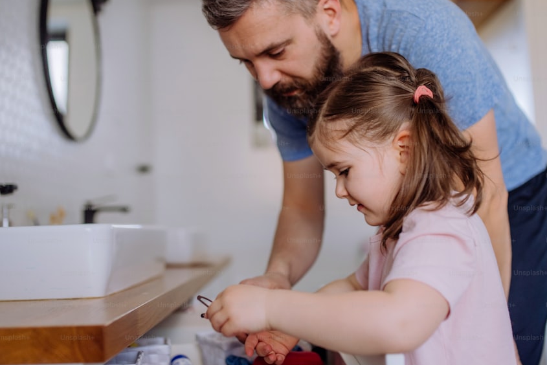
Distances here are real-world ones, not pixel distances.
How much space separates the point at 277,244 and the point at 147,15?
2789mm

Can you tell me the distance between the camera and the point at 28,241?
3.26 ft

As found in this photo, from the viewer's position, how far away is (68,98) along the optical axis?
2.04 meters

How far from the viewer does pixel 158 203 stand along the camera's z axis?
366 cm

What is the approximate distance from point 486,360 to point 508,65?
86.2 inches

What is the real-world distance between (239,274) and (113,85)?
1455mm

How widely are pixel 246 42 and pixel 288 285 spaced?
0.53 meters

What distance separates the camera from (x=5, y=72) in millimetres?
1553

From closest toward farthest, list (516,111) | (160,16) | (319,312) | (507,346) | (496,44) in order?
(319,312), (507,346), (516,111), (496,44), (160,16)

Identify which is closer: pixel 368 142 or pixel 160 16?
pixel 368 142

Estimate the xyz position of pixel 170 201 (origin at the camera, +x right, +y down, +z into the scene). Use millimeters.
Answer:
(-693, 129, 3657)

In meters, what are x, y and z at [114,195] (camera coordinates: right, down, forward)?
(-0.80, 0.06, 2.73)

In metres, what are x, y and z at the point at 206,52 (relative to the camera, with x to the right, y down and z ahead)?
(-0.46, -0.89, 3.73)

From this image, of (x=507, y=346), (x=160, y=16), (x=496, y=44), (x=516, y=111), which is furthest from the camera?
(x=160, y=16)

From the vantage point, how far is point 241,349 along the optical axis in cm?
113

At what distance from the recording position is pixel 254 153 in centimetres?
367

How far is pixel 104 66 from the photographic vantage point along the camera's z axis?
268cm

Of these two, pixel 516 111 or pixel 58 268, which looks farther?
pixel 516 111

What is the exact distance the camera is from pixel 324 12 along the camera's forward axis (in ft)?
3.87

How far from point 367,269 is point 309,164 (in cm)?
39

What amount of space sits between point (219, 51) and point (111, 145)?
4.27 feet

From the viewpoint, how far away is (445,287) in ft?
2.36

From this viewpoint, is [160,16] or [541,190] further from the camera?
[160,16]
